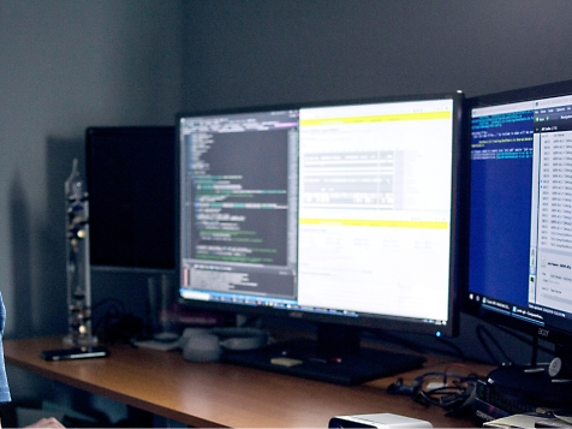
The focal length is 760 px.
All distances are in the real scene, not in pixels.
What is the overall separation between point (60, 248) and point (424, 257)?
1.13m

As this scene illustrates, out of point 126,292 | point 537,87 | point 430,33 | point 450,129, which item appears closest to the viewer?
point 537,87

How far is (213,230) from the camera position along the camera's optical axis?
179cm

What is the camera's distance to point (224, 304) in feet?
5.88

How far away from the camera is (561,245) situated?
3.95 feet

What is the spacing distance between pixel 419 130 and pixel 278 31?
809mm

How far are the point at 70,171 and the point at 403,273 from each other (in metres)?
1.10

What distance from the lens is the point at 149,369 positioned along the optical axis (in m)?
1.66

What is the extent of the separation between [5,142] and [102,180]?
0.28 metres

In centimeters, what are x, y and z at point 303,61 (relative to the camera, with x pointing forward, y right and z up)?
(211, 5, 42)

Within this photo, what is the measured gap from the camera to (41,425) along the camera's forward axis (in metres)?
1.12

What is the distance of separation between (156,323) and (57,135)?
2.02 feet

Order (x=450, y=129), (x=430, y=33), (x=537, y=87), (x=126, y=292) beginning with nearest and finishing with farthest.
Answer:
(x=537, y=87) → (x=450, y=129) → (x=430, y=33) → (x=126, y=292)

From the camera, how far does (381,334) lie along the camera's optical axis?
1.90 m

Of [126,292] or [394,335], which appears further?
[126,292]

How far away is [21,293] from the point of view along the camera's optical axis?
206 cm

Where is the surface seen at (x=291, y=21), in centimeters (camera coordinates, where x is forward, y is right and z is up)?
(214, 1, 54)

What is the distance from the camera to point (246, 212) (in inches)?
68.6

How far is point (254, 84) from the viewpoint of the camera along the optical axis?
7.36 ft

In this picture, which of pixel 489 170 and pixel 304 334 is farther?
pixel 304 334

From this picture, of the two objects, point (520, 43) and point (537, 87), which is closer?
point (537, 87)

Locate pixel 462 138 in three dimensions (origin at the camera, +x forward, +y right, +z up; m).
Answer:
(1.46, 0.33, 0.14)

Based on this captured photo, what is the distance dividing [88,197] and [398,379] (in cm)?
99
